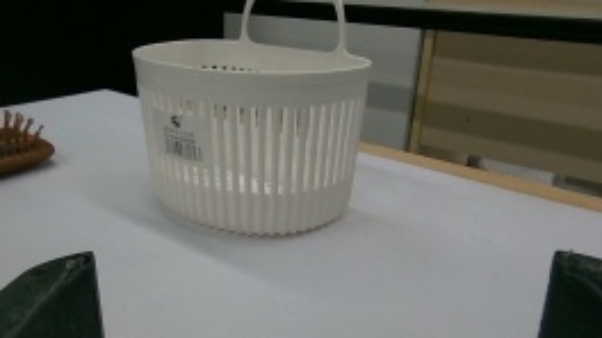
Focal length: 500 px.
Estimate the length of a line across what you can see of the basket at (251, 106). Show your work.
Real span ≈ 13.9 cm
Edges: (144, 121), (366, 88)
Span in the image = √((366 - 144)² + (121 - 88)²) = 224 px
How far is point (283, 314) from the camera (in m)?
0.244
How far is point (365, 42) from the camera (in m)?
1.473
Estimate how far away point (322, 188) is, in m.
0.310
